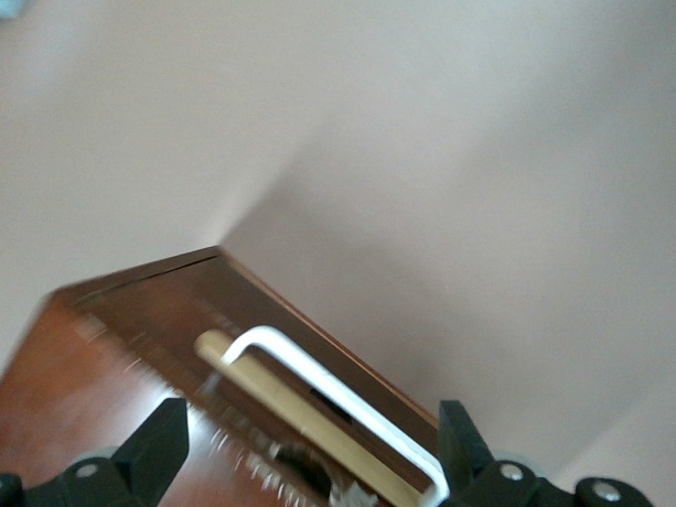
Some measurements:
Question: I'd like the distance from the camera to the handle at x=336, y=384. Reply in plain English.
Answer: The camera sees the handle at x=336, y=384 at a depth of 26.7 centimeters.

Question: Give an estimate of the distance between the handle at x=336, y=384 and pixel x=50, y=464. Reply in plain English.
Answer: The straight-line distance between the handle at x=336, y=384 and pixel x=50, y=464 is 17.0 centimeters.

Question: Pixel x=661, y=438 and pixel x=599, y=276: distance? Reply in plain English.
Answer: The Euclidean distance from pixel x=661, y=438 to pixel x=599, y=276 measures 16.4 centimeters.

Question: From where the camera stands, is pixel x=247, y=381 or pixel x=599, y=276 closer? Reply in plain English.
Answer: Between pixel x=247, y=381 and pixel x=599, y=276, the one that comes first in depth is pixel x=247, y=381.

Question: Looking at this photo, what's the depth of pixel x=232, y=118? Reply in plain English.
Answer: The distance between the lens and pixel x=232, y=118 is 41.3 centimeters.

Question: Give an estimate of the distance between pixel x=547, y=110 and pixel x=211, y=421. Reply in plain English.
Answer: A string stretched from pixel x=547, y=110 to pixel x=211, y=421 would measure 35.5 centimeters.

